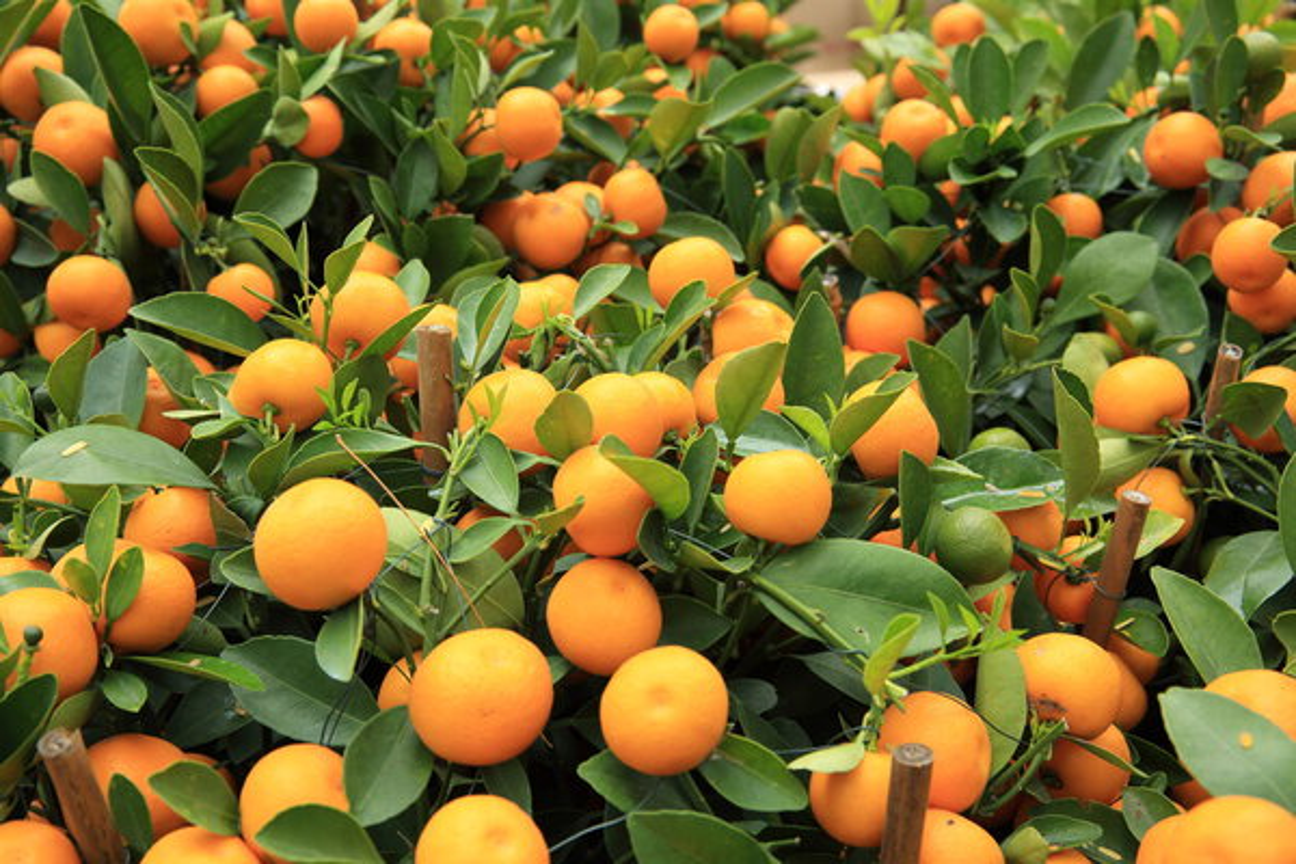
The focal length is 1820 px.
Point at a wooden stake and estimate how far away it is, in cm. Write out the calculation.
Position in the image: (1115, 567)
Endpoints: (1096, 642), (1137, 491)
Size in pixels = sqrt((1137 - 1096)^2 + (642 - 491)^2) = 156 px
Actual size: about 5.6 cm
Depth = focal length * actual size / size in pixels = 1820 * 5.6 / 156 = 65.3 cm
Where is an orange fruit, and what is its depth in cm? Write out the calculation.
Position in the image: (480, 696)
Endpoints: (415, 731), (547, 662)
Size in pixels = sqrt((547 - 415)^2 + (731 - 662)^2) = 149 px
Actual size: about 4.5 cm
Depth = focal length * actual size / size in pixels = 1820 * 4.5 / 149 = 55.0 cm
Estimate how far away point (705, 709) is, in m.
0.549
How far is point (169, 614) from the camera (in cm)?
59.7
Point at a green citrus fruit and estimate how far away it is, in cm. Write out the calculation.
Position in the image: (973, 545)
Endpoints: (940, 521), (1007, 569)
Size in pixels = sqrt((1007 - 940)^2 + (569 - 521)^2) = 82 px
Actual size: about 2.8 cm
Depth = focal length * actual size / size in pixels = 1820 * 2.8 / 82 = 62.1 cm
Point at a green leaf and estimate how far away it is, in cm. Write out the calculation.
Position in the image: (860, 590)
Endpoints: (763, 577), (970, 605)
Size in pixels = sqrt((970 - 763)^2 + (605 - 577)^2) = 209 px
Actual size: about 6.8 cm
Depth = focal length * actual size / size in pixels = 1820 * 6.8 / 209 = 59.2 cm
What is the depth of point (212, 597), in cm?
64.9
